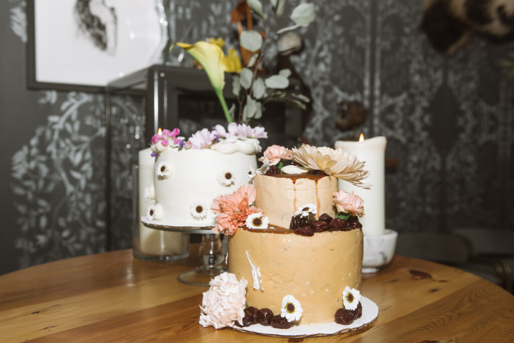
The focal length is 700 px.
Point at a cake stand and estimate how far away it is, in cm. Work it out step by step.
Location: (204, 254)
Edge pixels: (142, 221), (215, 275)
Size in the image = √((215 - 142)² + (275 - 221)²) = 91 px
Actual size ≈ 15.7 cm
Depth = focal length × actual size / size in the image = 700 × 15.7 / 91 = 120.8 cm
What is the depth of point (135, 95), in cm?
165.0
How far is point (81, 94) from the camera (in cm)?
176.3
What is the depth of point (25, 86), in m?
1.678
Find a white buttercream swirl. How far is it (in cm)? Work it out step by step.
Location: (237, 146)
Edge pixels: (210, 146), (260, 146)
Size in the image = 260 - 210 = 50 px
Actual size ≈ 7.9 cm
Depth = focal length × actual size / size in the image = 700 × 7.9 / 50 = 110.6 cm
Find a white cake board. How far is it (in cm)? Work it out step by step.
Location: (318, 327)
Edge pixels: (229, 327), (378, 315)
Size in the image = √((378 - 229)² + (327 - 315)²) = 149 px
Actual size ≈ 19.5 cm
Depth = focal length × actual size / size in the image = 700 × 19.5 / 149 = 91.6 cm
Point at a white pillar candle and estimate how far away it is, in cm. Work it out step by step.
Location: (148, 234)
Edge pixels: (140, 150), (162, 254)
Size in the image = √((162 - 140)² + (254 - 150)²) = 106 px
Actual size ≈ 19.6 cm
Depth = focal length × actual size / size in the image = 700 × 19.6 / 106 = 129.4 cm
